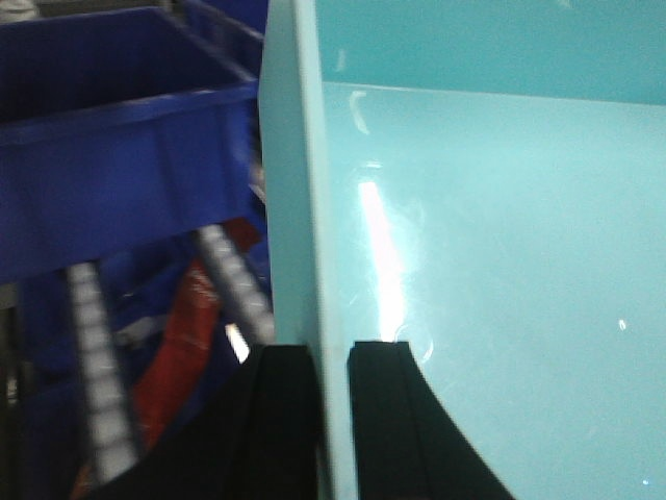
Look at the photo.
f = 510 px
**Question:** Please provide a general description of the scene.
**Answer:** A pale turquoise, glossy container with an upright edge fills the right side of the view, with dark gripper fingers at the bottom on either side of that edge. On the left, a dark blue bin is visible in the blurred background, along with pale segmented strips resembling rollers and a reddish-orange strip.

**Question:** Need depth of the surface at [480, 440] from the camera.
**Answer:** 184 millimeters

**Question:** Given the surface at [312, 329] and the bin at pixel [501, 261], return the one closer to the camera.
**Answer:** The surface at [312, 329]

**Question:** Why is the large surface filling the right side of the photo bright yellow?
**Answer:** The large surface on the right is not yellow; it is a pale turquoise.

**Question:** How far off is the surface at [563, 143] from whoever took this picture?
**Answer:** 256 millimeters

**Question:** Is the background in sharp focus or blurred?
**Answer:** It is blurred.

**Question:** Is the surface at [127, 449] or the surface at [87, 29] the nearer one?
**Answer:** The surface at [127, 449]

